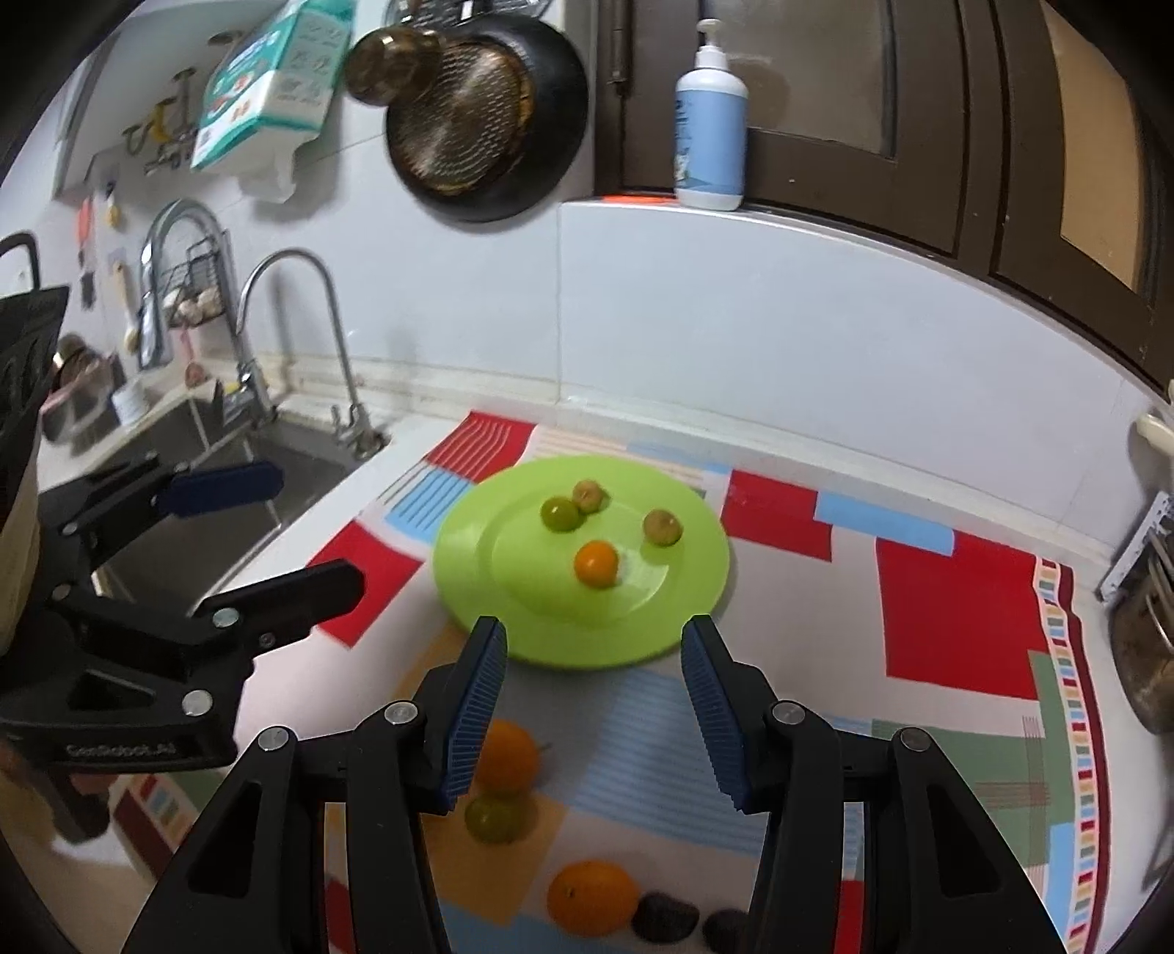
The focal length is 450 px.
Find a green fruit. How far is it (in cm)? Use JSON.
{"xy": [495, 820], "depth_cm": 17.2}
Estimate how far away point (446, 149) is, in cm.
29.0
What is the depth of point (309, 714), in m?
0.22
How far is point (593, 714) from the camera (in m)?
0.24
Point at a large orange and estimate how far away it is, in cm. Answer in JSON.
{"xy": [507, 766], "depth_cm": 18.7}
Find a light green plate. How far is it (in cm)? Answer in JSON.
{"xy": [499, 564], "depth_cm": 32.8}
